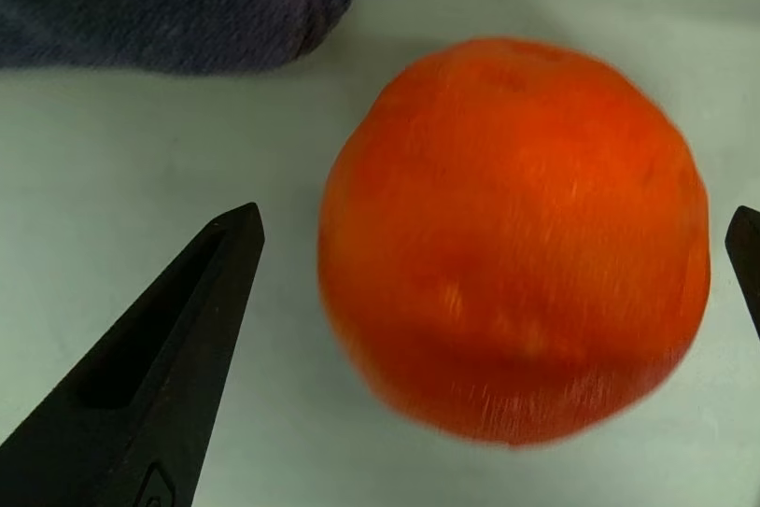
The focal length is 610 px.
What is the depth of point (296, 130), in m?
0.15
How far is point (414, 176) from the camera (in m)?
0.08
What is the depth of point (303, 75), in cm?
14.3
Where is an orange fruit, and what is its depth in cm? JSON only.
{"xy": [515, 210], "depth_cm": 8.2}
